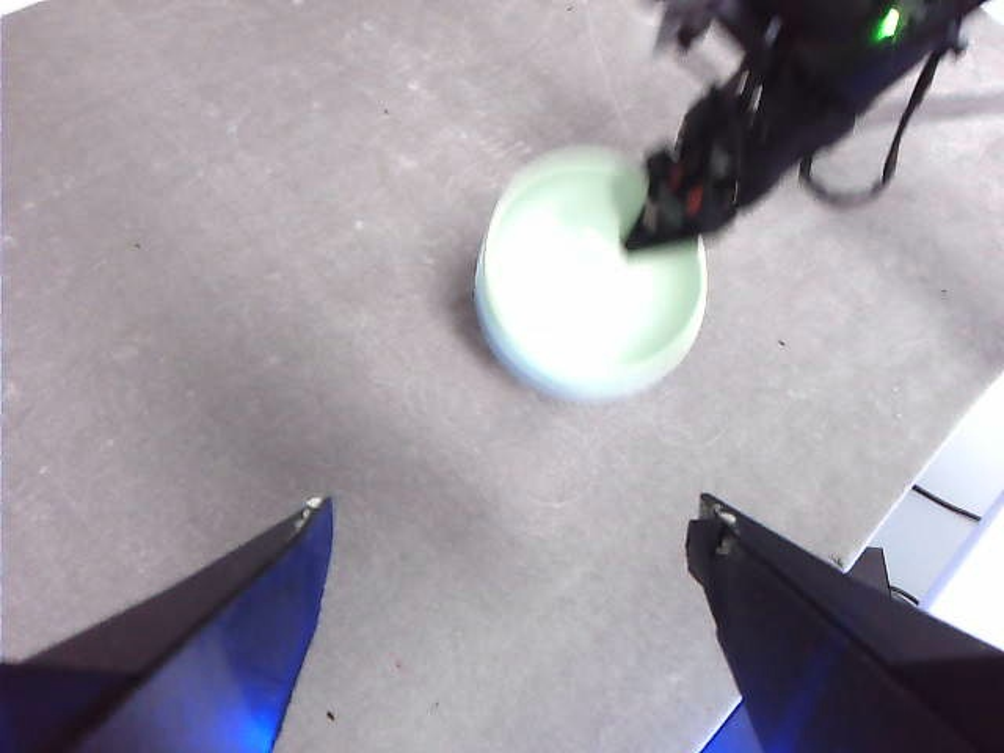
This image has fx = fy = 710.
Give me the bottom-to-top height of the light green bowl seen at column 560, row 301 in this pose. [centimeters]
It's 11.9 cm tall.
